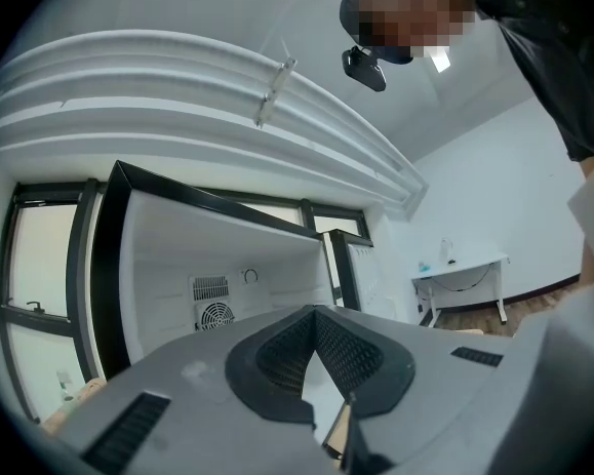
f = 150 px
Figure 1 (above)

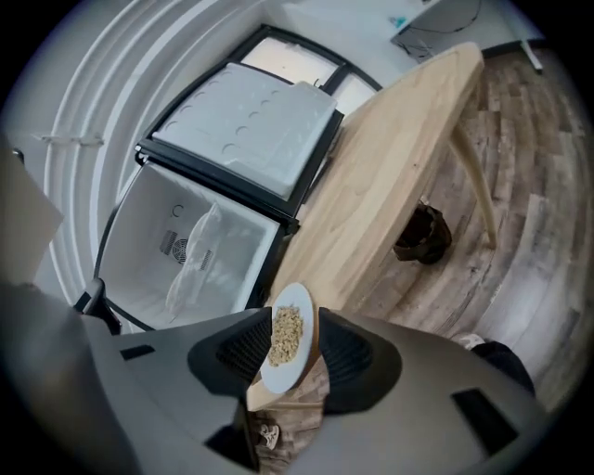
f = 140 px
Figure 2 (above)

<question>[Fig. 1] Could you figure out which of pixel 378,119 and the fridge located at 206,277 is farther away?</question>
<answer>pixel 378,119</answer>
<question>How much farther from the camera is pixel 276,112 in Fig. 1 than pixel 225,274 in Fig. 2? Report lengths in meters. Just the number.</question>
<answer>0.23</answer>
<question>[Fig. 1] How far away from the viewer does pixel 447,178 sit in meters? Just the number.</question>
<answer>1.60</answer>
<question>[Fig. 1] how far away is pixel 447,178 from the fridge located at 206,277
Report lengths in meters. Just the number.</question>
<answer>2.91</answer>
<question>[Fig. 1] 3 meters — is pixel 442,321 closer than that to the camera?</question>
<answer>Yes</answer>
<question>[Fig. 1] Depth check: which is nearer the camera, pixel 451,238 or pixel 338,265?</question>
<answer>pixel 338,265</answer>
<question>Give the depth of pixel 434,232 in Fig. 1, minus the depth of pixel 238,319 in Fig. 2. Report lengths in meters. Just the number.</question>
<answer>1.75</answer>
